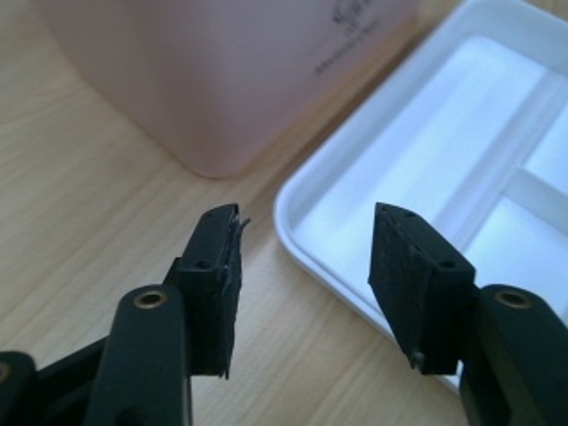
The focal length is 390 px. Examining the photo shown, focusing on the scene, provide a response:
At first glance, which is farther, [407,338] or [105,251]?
[105,251]

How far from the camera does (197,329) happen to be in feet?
0.242

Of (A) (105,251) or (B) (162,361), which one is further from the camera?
(A) (105,251)

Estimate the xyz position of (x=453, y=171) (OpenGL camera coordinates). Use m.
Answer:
(0.096, 0.024, -0.223)

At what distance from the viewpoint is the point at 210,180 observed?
0.706 feet

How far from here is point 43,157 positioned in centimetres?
21.7

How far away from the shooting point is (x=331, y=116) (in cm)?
23.6

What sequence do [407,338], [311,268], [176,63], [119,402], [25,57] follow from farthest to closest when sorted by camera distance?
[25,57] > [311,268] > [176,63] > [407,338] > [119,402]

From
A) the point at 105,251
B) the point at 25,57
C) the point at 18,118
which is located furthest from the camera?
the point at 25,57

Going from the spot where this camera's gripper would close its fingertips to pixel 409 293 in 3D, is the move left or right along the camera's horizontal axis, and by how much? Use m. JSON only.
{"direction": "right", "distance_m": 0.022}

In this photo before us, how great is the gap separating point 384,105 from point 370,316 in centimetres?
12.5

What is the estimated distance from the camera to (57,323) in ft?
0.591

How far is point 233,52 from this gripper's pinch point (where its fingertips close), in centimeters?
7.7

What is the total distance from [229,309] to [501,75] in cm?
25.5

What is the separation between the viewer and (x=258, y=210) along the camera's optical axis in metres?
0.209

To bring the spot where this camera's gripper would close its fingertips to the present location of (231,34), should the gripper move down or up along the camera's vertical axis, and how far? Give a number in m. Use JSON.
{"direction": "up", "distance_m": 0.071}

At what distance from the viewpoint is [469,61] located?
258 mm

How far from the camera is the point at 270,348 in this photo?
18.0 centimetres

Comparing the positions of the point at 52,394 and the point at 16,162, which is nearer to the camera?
the point at 52,394

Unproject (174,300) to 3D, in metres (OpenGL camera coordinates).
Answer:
(-0.020, -0.016, -0.069)

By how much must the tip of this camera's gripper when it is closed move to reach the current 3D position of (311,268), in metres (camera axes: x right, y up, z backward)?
(0.007, -0.017, -0.054)

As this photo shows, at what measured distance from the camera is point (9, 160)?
0.215 metres

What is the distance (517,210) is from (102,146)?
23.7 cm

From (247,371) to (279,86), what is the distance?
13.4 cm

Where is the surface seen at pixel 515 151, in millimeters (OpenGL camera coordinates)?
(135, 36, -230)

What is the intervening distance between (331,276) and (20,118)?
8.28 inches
